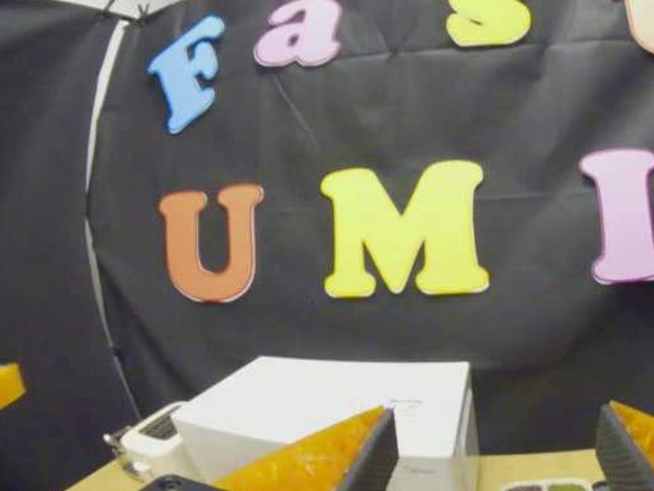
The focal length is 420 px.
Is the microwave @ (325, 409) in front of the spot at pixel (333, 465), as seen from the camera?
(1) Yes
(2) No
2

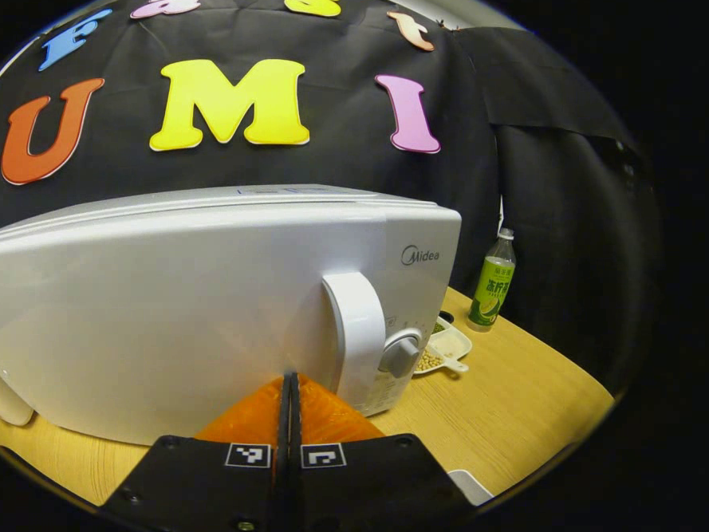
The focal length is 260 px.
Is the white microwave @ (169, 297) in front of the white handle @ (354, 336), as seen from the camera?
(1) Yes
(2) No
1

